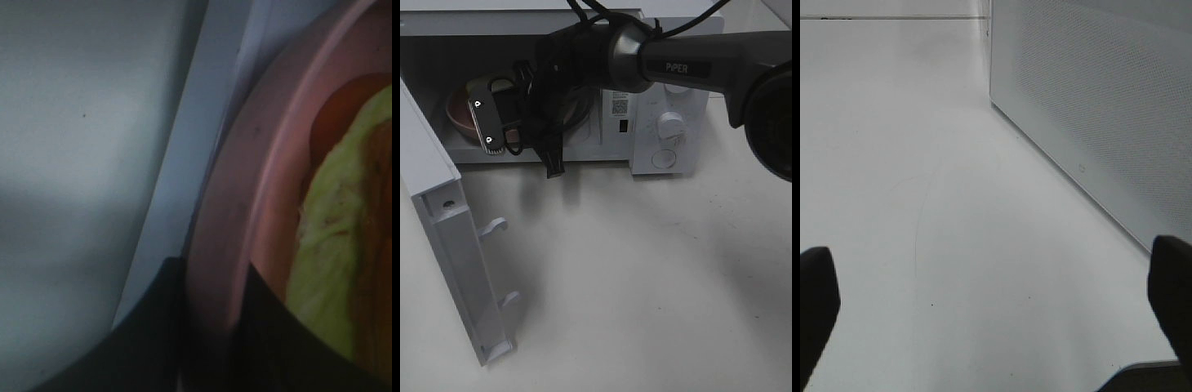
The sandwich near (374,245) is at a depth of 12.3 cm.
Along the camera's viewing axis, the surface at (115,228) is 17.2 cm out.
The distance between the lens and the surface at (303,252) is 12.6 cm.
